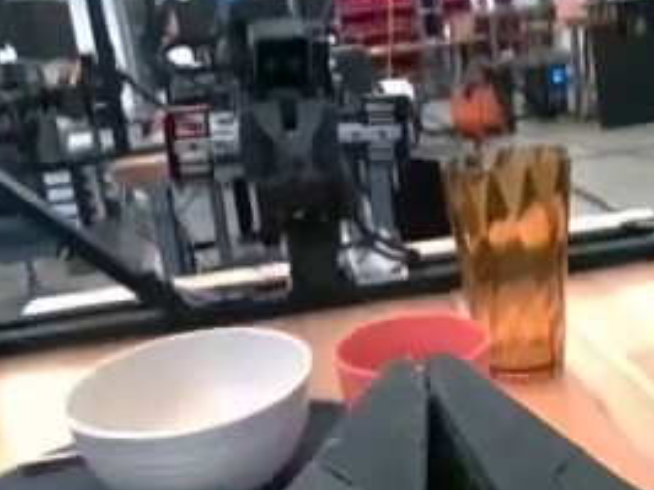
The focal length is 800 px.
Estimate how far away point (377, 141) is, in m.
0.633
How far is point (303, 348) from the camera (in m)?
0.508
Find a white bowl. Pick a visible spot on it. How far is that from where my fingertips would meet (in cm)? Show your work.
Where the fingertips would meet: pixel (407, 406), depth ≈ 10.9 cm
White bowl: pixel (188, 409), depth ≈ 55.0 cm
Ahead = object depth − fingertip depth = 55.0 − 10.9 = 44.1 cm
Right of the fingertips ≈ -10.8 cm
Down from the fingertips ≈ 7.7 cm
Straight-line distance = √(ahead² + right² + down²) = √(44.1² + (-10.8)² + 7.7²) = 46.1 cm
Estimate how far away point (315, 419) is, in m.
0.560
